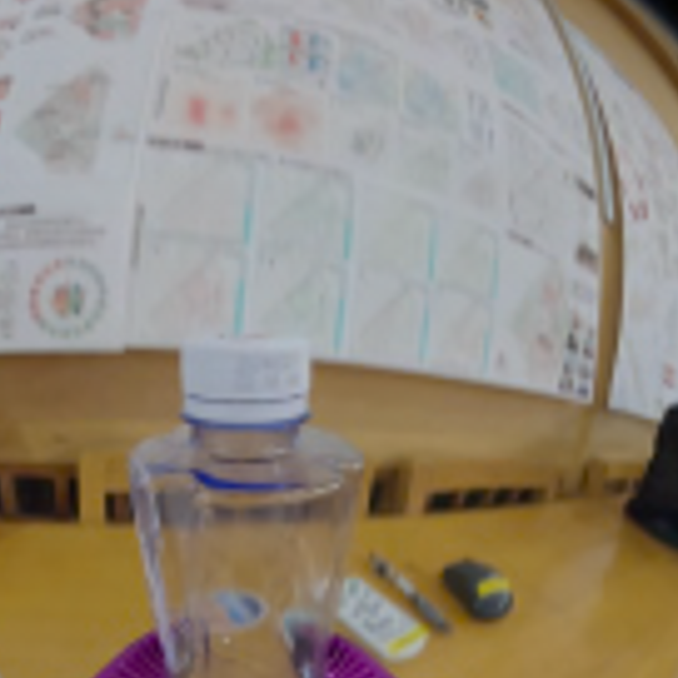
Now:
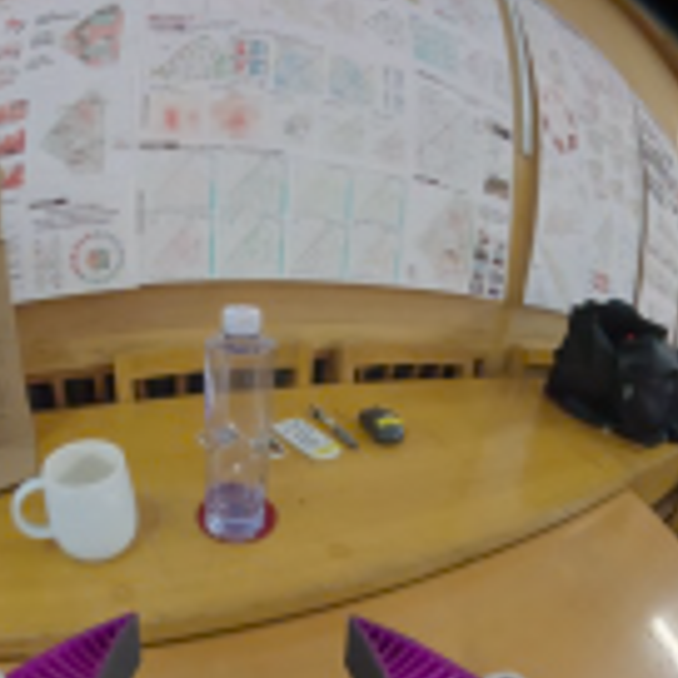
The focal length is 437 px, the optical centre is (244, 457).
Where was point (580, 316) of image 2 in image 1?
[676, 418]
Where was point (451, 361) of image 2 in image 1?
[532, 483]
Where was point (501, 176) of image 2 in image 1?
[589, 245]
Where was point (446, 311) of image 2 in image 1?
[532, 417]
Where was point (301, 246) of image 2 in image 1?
[368, 313]
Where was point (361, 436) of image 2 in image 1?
[451, 609]
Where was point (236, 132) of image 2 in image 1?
[286, 139]
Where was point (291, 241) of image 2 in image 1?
[355, 304]
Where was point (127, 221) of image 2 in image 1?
[116, 247]
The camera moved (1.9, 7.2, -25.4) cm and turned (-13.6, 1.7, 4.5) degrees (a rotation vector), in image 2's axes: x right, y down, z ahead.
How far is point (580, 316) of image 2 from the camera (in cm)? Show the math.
Match in image 1: (676, 418)
Lens distortion: too large to triangulate
Estimated depth ≈ 70.1 cm
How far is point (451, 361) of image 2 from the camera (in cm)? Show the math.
Match in image 1: (532, 483)
Lens distortion: too large to triangulate
Estimated depth ≈ 91.1 cm
